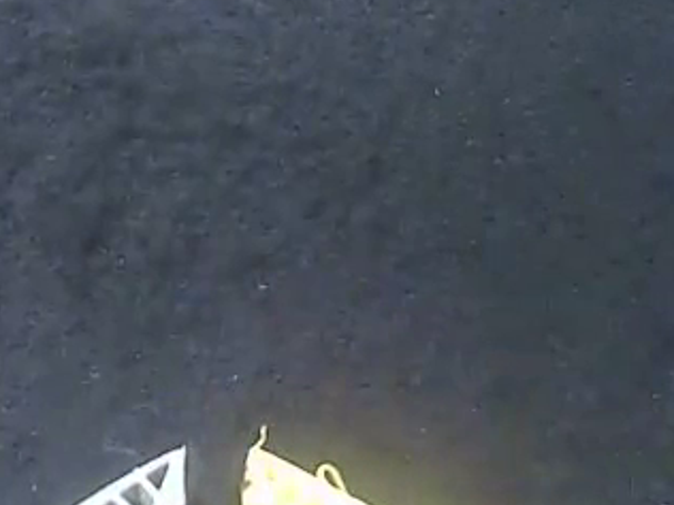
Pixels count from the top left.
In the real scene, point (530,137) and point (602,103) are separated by 1.0 inches, point to point.
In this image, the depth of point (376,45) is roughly 11.0 inches.
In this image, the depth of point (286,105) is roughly 10.3 inches.
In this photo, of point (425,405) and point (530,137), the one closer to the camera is point (425,405).
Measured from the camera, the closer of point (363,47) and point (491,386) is point (491,386).
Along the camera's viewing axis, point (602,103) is 10.7 inches out.
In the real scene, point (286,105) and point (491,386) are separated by 3.7 inches, point to point.
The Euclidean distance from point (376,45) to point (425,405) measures 4.4 inches.
